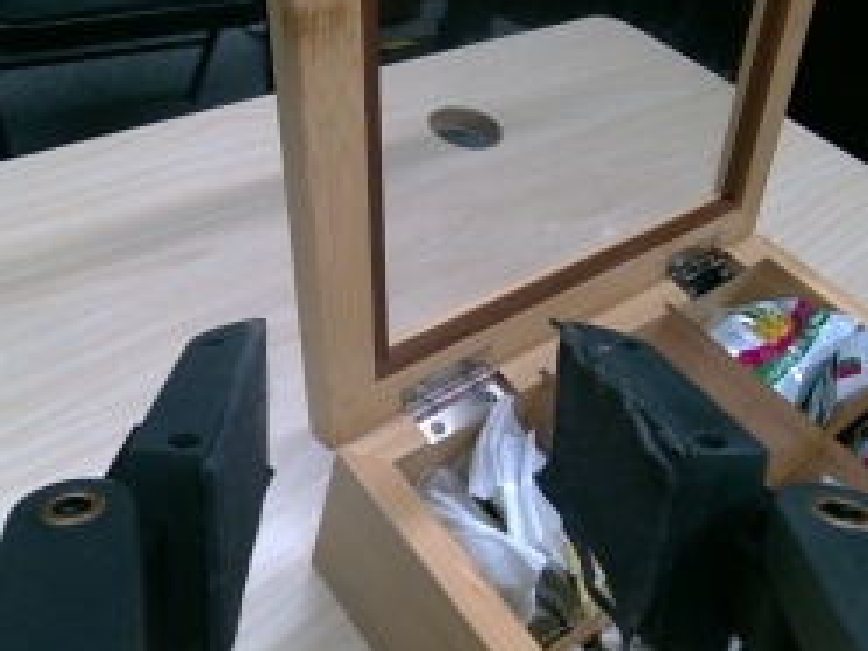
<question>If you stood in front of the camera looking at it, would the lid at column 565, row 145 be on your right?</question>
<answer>no</answer>
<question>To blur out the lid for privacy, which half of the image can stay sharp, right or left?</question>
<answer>left</answer>
